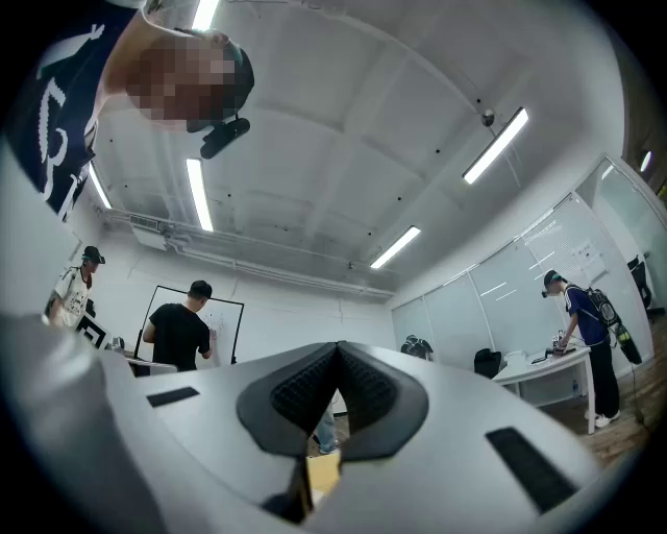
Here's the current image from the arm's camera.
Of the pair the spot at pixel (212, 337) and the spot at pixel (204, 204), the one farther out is the spot at pixel (204, 204).
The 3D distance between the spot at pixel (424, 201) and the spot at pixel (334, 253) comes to 9.5ft.
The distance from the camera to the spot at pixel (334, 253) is 16.0ft.
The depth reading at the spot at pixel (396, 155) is 8.2ft.
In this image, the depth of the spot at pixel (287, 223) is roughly 12.6ft.
